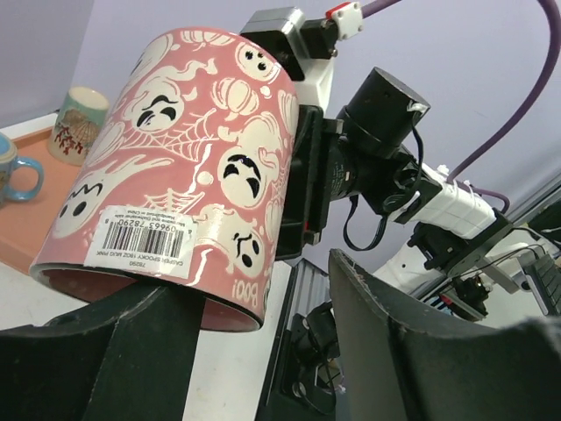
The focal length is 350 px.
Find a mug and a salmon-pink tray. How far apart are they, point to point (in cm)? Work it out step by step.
Mug: pixel (81, 118), depth ≈ 65.2 cm
Salmon-pink tray: pixel (26, 221), depth ≈ 56.4 cm
Offset in the image plane ≈ 19.8 cm
Depth offset = 65.2 − 56.4 = 8.8 cm
Distance = √(offset in the image plane² + depth offset²) = √(19.8² + 8.8²) = 21.7 cm
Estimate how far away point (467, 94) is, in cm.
70.7
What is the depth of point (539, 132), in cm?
71.2
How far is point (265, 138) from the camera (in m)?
0.142
